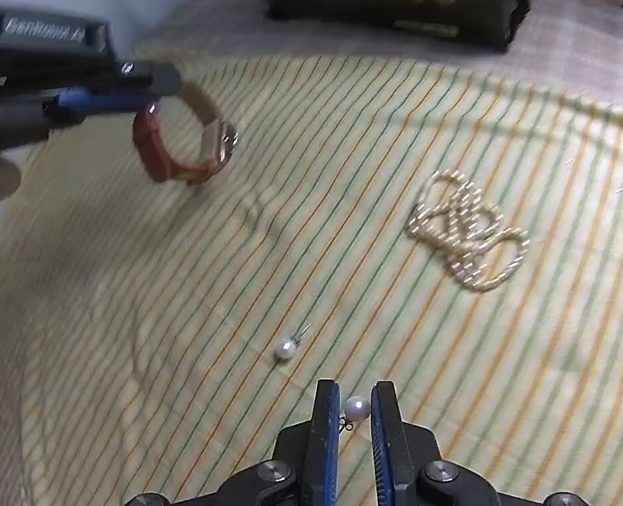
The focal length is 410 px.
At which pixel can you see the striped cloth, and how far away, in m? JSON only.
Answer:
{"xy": [576, 387], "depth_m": 0.130}

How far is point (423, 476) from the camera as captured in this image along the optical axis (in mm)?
68

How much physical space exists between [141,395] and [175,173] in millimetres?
117

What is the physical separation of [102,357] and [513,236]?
23.2 cm

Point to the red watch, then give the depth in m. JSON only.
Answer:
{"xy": [185, 148], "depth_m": 0.269}

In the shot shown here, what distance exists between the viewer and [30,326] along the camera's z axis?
25.3cm

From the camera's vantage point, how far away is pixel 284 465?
74 millimetres

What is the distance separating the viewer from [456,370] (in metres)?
0.15

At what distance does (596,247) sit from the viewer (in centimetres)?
15.2

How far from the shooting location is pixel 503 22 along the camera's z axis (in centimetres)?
21.2

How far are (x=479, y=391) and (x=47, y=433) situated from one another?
25.5cm

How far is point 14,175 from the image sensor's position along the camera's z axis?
13.5 cm

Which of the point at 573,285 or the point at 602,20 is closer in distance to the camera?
the point at 573,285

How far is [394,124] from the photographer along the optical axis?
0.723 feet

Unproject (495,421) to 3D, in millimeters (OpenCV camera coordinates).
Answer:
(70, 64, 136)

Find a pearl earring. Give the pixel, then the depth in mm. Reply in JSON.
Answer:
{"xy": [357, 409], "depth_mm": 149}

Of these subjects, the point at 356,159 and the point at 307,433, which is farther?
the point at 356,159

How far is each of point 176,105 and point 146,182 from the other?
0.08 m

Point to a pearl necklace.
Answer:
(467, 238)

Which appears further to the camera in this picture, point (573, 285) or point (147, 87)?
point (147, 87)

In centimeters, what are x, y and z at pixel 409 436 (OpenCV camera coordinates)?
(2.2, 4.2, 8.6)
